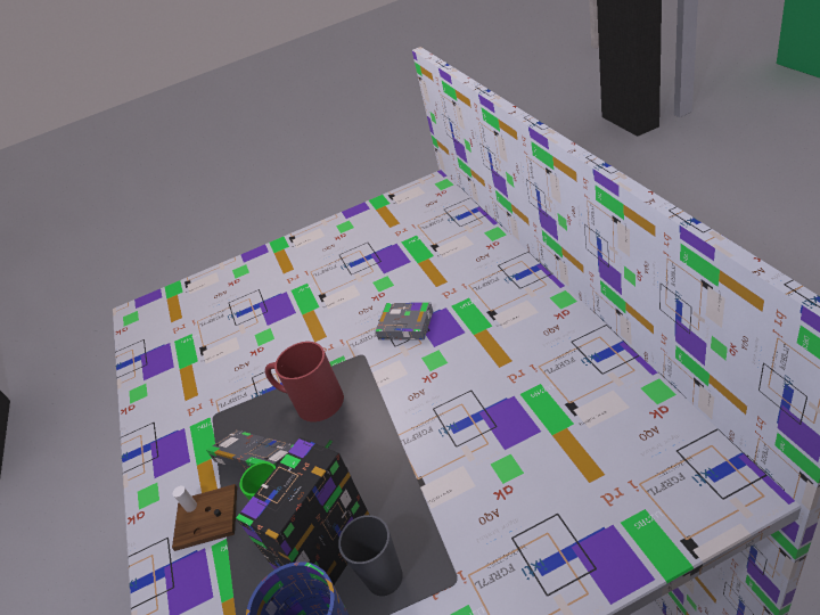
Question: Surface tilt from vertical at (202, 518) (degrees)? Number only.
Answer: 89

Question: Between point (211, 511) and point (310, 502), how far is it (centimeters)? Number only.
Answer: 26.2

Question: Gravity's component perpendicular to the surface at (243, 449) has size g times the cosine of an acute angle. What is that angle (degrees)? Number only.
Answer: 26

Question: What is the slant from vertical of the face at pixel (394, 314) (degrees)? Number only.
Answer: 90

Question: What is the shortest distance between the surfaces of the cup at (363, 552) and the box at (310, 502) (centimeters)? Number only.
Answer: 2.3

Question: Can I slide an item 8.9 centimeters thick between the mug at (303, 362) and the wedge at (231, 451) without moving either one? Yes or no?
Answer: No.

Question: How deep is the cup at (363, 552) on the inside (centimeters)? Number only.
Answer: 9.0

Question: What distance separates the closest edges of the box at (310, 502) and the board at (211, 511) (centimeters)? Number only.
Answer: 11.2

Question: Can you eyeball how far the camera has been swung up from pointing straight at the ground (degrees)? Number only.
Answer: 50

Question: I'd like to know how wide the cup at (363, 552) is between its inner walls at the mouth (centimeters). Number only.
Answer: 5.5

